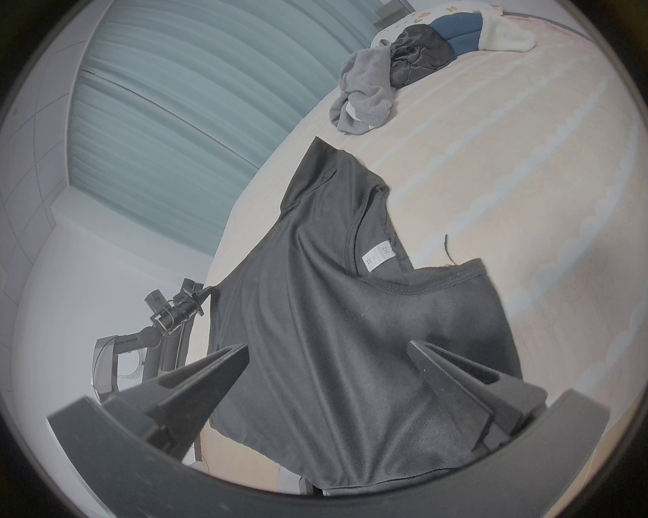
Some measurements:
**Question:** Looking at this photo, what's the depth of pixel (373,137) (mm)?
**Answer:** 264 millimeters.

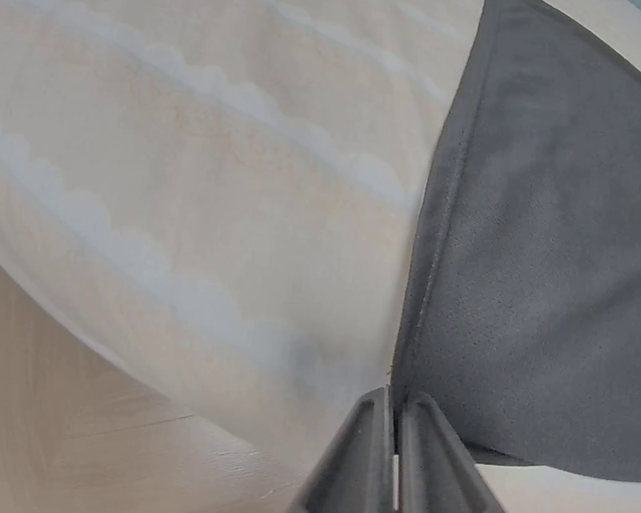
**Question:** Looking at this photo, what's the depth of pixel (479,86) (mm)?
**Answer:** 162 millimeters.

